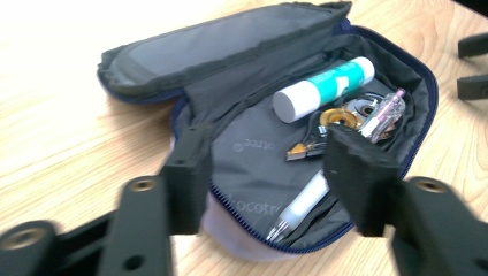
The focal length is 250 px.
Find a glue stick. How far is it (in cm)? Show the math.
Position in the image: (322, 87)
Edge pixels: (316, 74), (330, 102)
Apparent size = sqrt((330 - 316)^2 + (102 - 74)^2) = 31 px
Real size: about 2.4 cm
Depth = focal length * real size / apparent size = 250 * 2.4 / 31 = 19.4 cm
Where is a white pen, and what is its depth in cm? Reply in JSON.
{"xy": [299, 207], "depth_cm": 14.0}
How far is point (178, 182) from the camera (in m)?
0.07
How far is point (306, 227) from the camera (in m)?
0.14
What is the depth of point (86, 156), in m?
0.17
